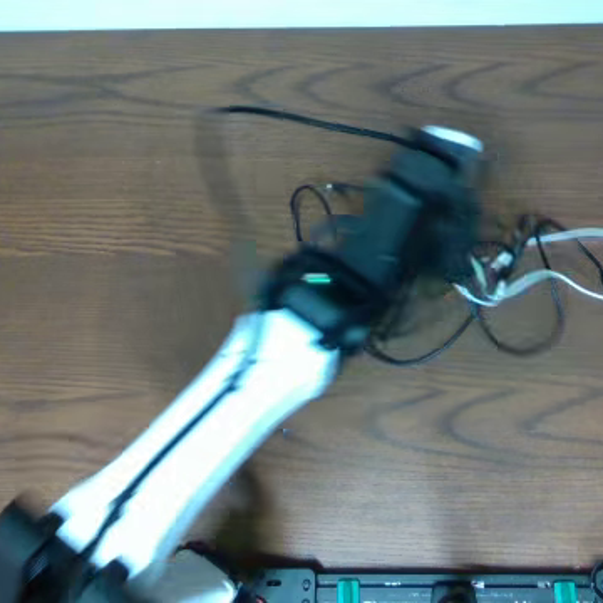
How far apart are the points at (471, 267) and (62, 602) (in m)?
0.399
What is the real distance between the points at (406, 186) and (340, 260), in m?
0.083
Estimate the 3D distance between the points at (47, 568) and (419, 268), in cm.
32.9
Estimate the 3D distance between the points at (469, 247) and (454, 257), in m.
0.018
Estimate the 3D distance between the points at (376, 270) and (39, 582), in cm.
29.3
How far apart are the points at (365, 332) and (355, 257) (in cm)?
6.7
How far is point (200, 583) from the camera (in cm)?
61.8
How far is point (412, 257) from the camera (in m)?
0.598
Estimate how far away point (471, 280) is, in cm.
67.0
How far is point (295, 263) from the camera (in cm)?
54.5
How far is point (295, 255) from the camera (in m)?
0.555
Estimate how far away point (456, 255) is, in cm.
66.7
